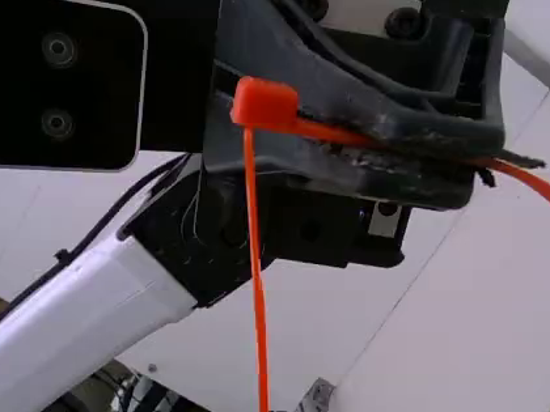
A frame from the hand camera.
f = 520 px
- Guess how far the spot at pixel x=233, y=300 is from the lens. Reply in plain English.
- About 0.854 metres from the camera.
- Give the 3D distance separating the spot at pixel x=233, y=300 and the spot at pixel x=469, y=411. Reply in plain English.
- It comes to 0.409 metres.
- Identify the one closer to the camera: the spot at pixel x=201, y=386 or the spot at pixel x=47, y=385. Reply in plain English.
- The spot at pixel x=47, y=385 is closest.
